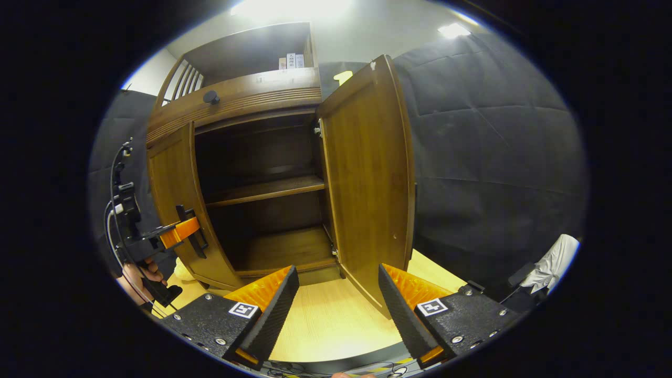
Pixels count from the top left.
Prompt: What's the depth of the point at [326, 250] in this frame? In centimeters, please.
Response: 56.0 cm

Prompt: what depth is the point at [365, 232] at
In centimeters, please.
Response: 27.5 cm

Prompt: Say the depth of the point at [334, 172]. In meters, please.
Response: 0.354 m

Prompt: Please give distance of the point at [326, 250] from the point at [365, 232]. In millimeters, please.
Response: 335 mm

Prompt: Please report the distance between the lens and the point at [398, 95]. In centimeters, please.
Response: 13.3 cm

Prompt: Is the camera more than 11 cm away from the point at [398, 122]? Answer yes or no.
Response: Yes

